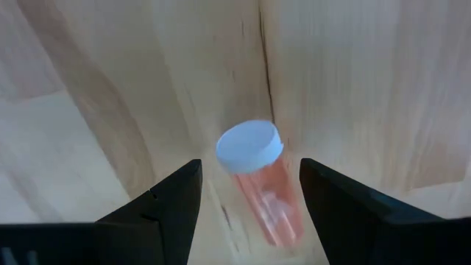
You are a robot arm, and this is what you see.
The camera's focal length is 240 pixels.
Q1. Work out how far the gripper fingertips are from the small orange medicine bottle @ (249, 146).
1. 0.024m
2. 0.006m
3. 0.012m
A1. 1

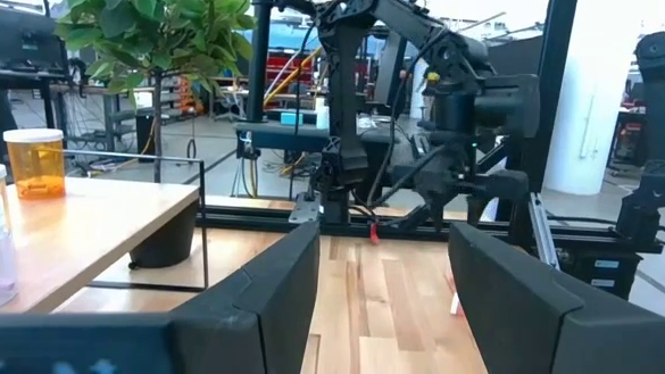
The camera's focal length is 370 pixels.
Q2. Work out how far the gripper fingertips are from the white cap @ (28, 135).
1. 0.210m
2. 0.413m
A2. 2

